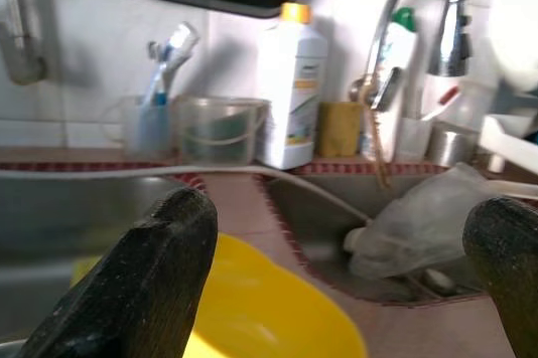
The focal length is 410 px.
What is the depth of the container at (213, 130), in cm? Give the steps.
Real size ≈ 10.5 cm
Endpoints: (176, 129), (257, 133)
Apparent size = √((257 - 176)² + (133 - 129)²) = 81 px
Distance from the camera = focal length · real size / apparent size = 410 · 10.5 / 81 = 53.1 cm
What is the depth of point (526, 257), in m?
0.078
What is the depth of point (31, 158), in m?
0.524
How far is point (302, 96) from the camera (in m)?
0.570
